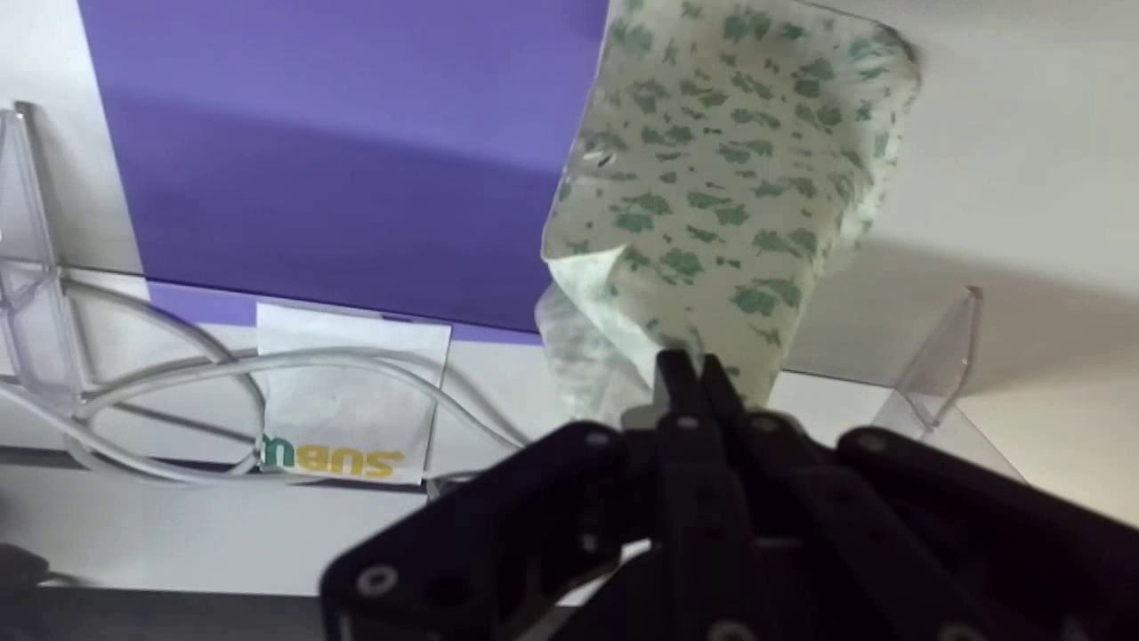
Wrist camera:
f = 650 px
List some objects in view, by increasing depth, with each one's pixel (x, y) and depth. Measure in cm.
1. purple board: [408, 158]; 38.4 cm
2. clear plastic holder: [38, 330]; 42.2 cm
3. white cable: [94, 451]; 48.7 cm
4. white paper napkin: [354, 424]; 49.2 cm
5. clear plastic holder: [922, 406]; 52.6 cm

